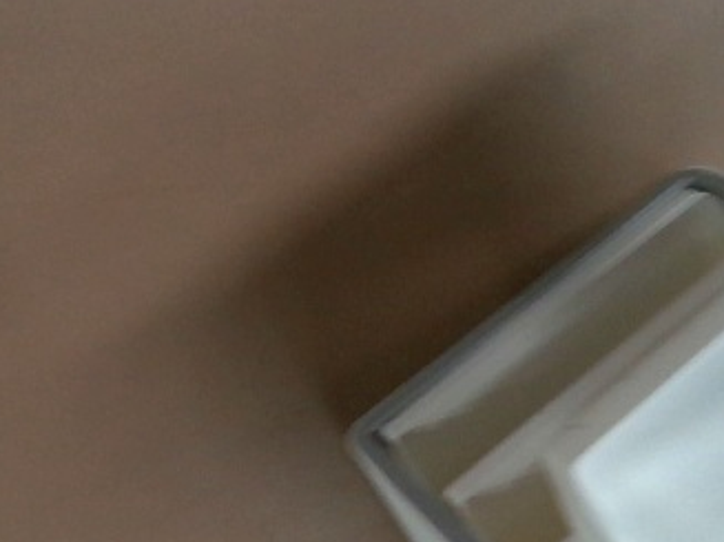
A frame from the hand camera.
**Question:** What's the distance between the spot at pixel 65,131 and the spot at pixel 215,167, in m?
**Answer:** ~0.073 meters

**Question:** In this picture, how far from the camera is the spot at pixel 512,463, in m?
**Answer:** ~0.455 meters

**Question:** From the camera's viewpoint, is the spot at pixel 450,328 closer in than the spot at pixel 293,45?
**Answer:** no

